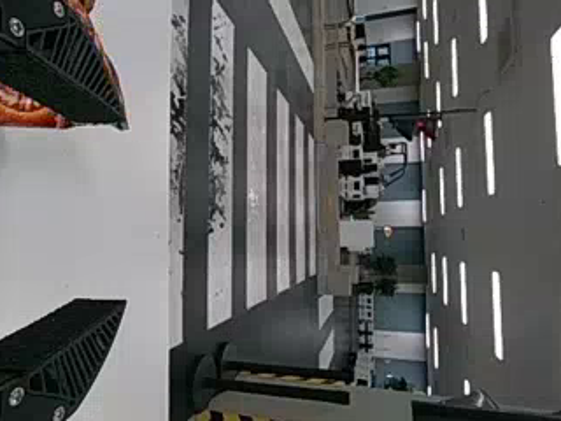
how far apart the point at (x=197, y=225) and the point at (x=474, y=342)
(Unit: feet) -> About 22.5 feet, straight-line.
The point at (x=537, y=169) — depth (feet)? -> 13.9 feet or so.
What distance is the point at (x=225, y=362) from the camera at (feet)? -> About 8.5 feet.
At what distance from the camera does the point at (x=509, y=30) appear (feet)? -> Depth: 16.4 feet.
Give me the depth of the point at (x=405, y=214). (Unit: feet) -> Estimated at 46.2 feet.
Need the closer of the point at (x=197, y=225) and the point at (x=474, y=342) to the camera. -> Looks like the point at (x=197, y=225).
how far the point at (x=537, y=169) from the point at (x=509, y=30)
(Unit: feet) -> It comes to 6.6 feet.
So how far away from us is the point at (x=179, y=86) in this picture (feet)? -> Depth: 7.0 feet.
